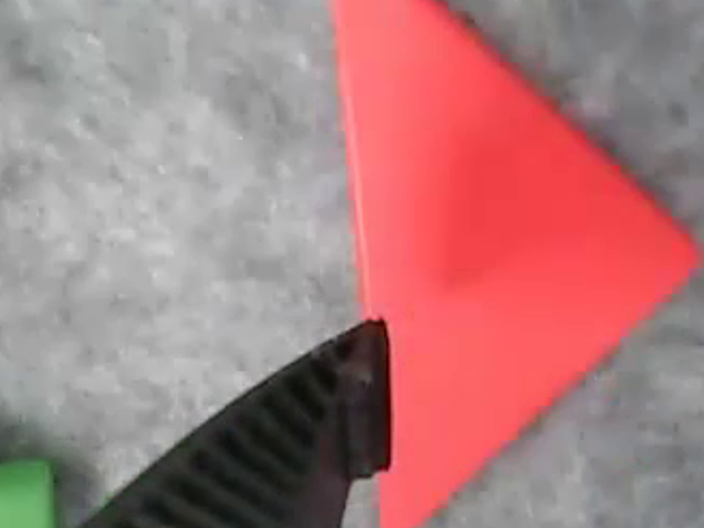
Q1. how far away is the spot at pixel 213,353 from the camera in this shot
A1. 15.5 cm

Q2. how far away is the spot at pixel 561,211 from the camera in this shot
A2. 14.3 cm

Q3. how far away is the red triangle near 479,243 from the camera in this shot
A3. 14.6 cm

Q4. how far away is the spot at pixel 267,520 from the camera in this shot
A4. 9.5 cm

